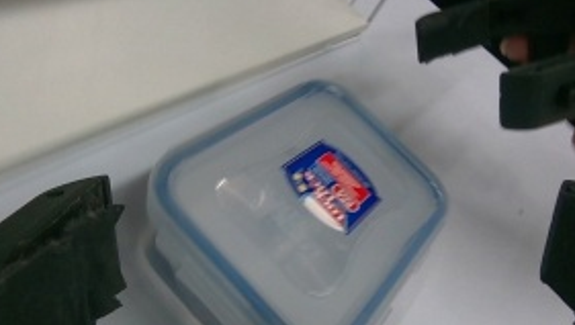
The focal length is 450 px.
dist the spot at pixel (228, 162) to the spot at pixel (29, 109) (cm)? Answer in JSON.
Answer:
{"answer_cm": 9.0}
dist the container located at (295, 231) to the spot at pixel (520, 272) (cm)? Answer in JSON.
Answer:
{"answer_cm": 19.8}
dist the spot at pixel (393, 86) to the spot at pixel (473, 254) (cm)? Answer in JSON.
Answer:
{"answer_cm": 14.4}
